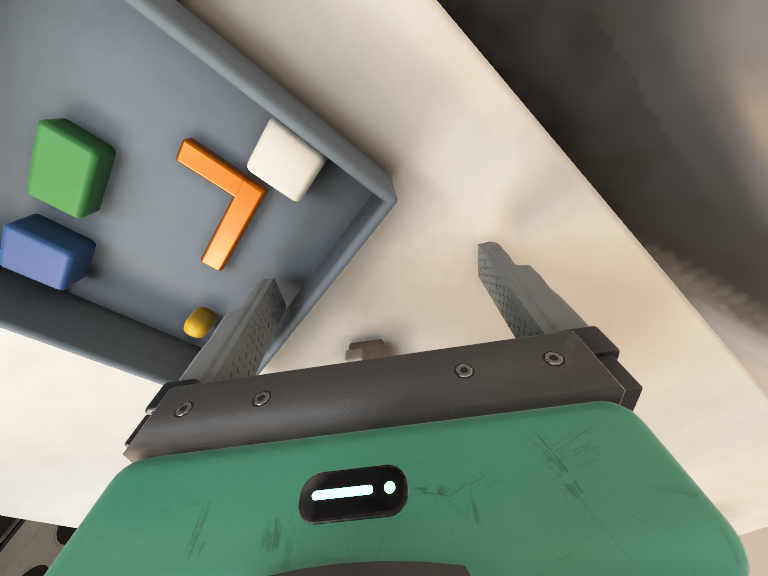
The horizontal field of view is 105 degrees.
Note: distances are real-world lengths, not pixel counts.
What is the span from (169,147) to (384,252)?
0.116 m

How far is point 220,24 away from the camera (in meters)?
0.119

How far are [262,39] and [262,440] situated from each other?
0.150 m

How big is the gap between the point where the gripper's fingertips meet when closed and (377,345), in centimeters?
6.4

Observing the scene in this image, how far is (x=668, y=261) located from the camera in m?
0.727

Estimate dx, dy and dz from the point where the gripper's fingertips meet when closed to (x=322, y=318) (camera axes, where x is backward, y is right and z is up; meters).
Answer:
(-0.039, -0.038, -0.027)

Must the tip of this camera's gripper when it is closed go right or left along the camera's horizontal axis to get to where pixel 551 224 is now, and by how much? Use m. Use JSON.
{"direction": "right", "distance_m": 0.102}

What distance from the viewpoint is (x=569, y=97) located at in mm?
438

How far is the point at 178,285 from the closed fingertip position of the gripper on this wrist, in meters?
0.118

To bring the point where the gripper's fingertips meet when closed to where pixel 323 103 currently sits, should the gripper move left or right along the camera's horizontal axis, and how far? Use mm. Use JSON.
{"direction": "left", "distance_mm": 24}

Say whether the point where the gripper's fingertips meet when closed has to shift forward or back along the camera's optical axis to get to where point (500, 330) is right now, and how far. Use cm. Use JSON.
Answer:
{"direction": "forward", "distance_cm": 5.3}

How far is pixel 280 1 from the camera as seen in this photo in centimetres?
11.7

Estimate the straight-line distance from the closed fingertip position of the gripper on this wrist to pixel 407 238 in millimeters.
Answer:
30

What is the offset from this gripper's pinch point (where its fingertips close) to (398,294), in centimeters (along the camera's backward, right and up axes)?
(-3.1, 1.4, -1.1)

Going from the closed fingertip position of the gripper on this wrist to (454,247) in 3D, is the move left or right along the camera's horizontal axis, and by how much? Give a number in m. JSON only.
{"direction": "right", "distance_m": 0.047}

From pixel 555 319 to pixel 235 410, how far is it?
0.320ft

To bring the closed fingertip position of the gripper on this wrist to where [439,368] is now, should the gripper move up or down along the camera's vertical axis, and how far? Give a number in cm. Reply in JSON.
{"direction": "down", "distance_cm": 2.6}

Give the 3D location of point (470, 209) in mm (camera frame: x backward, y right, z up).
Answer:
(-166, 49, 44)

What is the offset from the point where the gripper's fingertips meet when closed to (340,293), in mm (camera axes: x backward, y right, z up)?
(-28, -24, -10)

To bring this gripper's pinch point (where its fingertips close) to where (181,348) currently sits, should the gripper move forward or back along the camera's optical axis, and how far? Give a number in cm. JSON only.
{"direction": "forward", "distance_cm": 2.8}
